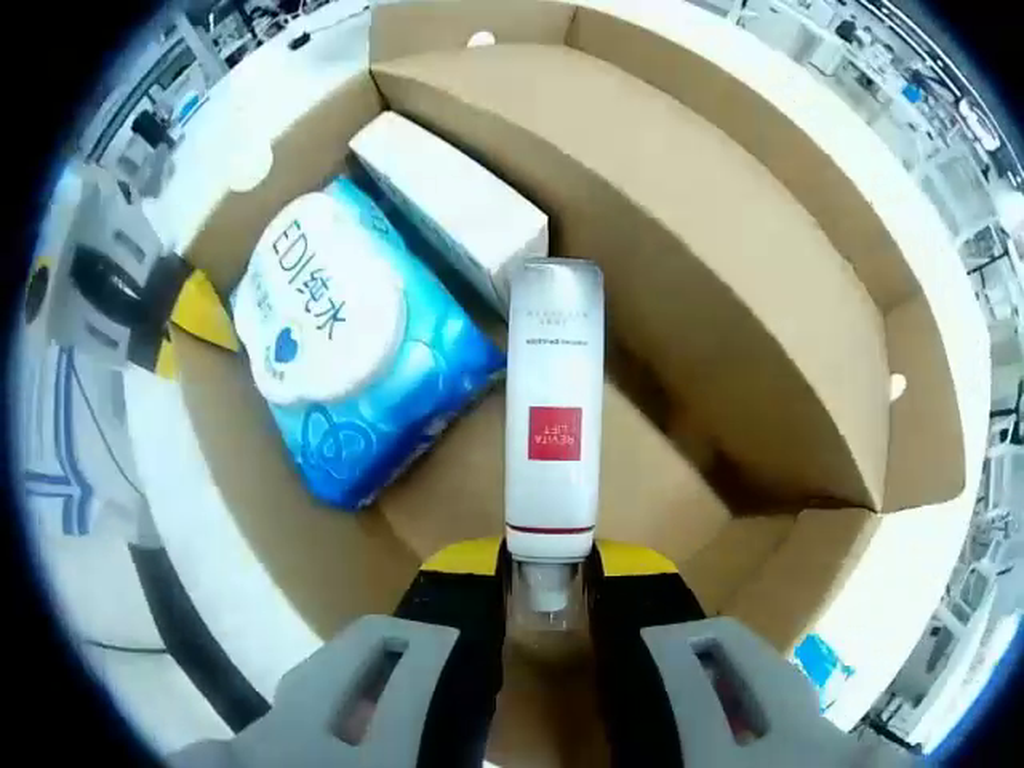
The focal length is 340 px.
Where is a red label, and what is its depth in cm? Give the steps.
Position in the image: (556, 428)
Edges: (555, 407), (555, 460)
Apparent span = 460 − 407 = 53 px
Physical span ≈ 1.5 cm
Distance from the camera = focal length × physical span ÷ apparent span = 340 × 1.5 ÷ 53 = 9.6 cm
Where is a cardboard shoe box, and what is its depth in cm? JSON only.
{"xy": [770, 303], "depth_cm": 7.7}
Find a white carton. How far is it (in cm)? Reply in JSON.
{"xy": [485, 228], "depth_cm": 10.3}
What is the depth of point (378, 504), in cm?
15.3
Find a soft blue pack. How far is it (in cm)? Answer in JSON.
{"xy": [368, 359], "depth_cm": 10.2}
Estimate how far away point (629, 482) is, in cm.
15.4
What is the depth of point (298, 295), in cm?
10.6
